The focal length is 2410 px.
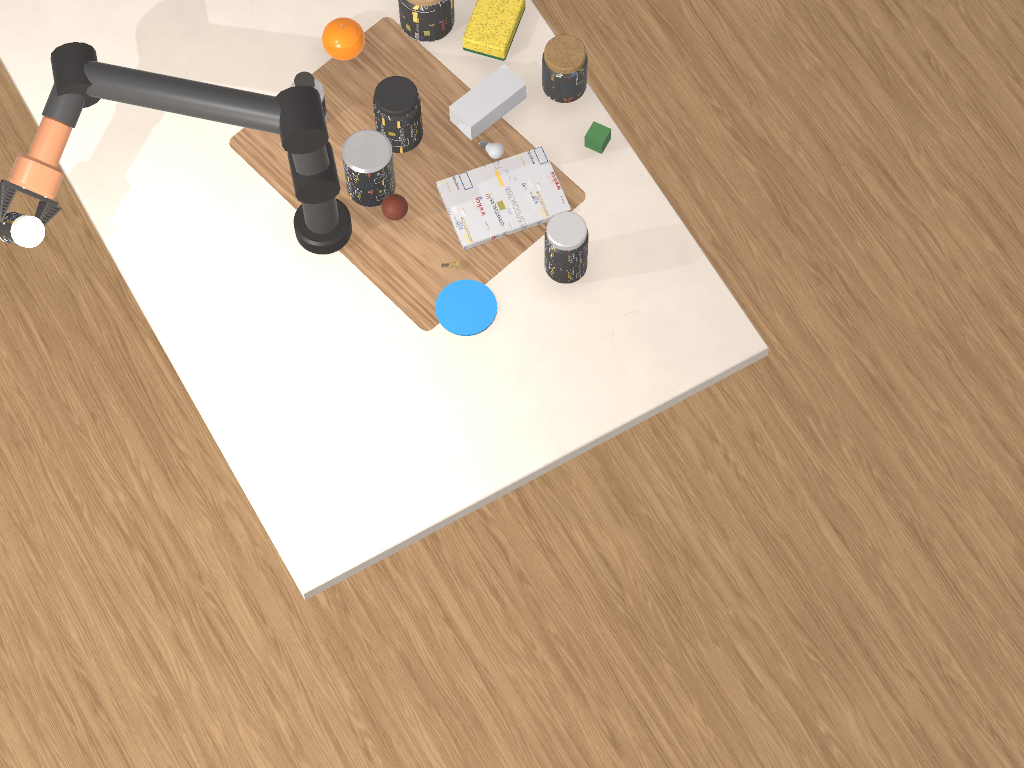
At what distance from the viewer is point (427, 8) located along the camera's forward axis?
364.8 cm

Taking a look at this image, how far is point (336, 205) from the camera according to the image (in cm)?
353.1

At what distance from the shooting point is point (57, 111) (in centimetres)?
339.2

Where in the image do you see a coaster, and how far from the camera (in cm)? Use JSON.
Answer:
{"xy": [466, 307], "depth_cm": 353.7}

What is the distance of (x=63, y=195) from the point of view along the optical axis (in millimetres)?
4638

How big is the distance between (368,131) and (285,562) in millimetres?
649

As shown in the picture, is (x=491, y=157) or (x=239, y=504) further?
(x=239, y=504)

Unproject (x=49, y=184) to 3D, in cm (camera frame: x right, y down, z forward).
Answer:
(-65.0, -28.1, 339.4)

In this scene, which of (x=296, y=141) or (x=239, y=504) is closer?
(x=296, y=141)

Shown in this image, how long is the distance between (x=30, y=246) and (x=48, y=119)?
186mm

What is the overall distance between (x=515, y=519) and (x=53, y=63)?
4.394ft

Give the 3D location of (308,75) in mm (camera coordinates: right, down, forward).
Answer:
(-302, -459, 3587)

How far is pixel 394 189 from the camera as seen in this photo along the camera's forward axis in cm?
361.4

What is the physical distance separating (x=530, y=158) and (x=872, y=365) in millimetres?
1097

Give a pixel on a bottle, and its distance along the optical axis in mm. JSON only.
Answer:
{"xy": [21, 230], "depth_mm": 3346}

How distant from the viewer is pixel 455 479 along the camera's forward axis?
342.7 centimetres

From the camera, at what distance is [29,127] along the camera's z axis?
470.2 cm

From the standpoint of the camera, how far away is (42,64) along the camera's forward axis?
3724 millimetres
